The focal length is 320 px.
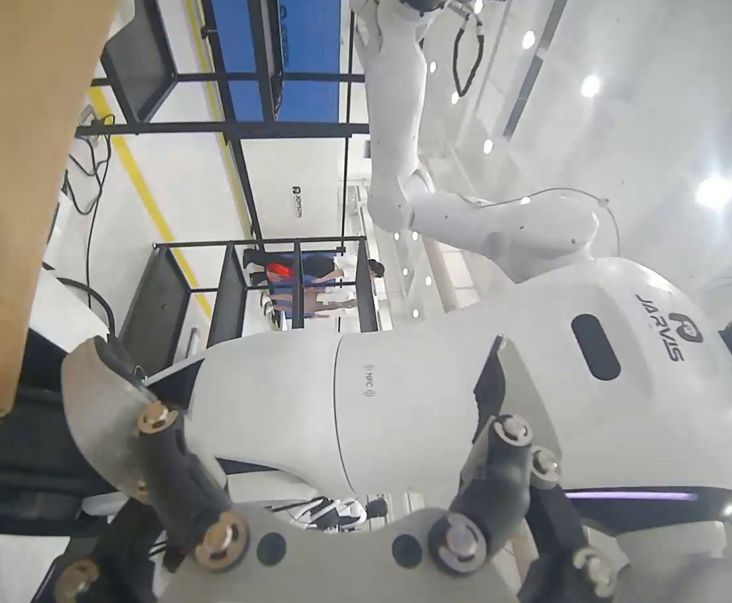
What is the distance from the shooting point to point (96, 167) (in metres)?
1.112

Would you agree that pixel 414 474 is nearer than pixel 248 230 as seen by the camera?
Yes

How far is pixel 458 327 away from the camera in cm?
37.2

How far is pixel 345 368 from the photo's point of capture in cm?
36.0

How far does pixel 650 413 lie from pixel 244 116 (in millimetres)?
3060

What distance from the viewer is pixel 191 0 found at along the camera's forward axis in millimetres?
2119

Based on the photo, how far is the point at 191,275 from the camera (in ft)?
6.550

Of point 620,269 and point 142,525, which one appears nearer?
point 142,525

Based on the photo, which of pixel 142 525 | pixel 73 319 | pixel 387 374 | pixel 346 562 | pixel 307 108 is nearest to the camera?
pixel 346 562

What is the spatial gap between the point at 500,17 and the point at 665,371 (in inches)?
213.17

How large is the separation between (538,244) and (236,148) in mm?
3034

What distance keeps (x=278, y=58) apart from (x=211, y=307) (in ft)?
5.920

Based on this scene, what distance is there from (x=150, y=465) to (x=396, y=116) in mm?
503

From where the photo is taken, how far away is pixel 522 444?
0.078 m

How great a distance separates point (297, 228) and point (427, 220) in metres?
3.333

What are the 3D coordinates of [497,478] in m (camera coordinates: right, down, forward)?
(0.031, 0.041, 0.072)

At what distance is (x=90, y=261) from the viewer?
42.02 inches

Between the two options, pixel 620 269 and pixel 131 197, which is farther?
pixel 131 197

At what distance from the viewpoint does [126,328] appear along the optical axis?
3.937 feet

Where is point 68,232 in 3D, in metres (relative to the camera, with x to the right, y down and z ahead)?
(-0.994, -0.239, 0.966)

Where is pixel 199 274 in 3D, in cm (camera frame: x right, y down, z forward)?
(-115.1, -19.0, 212.4)

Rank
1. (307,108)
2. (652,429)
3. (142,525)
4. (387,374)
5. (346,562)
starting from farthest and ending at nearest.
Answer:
(307,108) > (387,374) > (652,429) > (142,525) > (346,562)

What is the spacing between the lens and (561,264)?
1.564 feet
